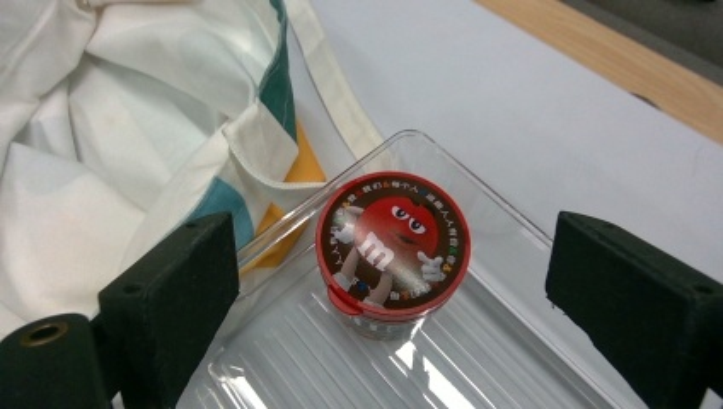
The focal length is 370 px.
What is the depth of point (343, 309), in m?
0.15
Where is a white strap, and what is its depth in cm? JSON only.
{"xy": [355, 126], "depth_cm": 27.9}
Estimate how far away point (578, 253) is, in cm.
8.5
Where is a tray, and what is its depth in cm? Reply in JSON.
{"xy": [498, 353], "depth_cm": 20.5}
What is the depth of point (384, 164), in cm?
26.1
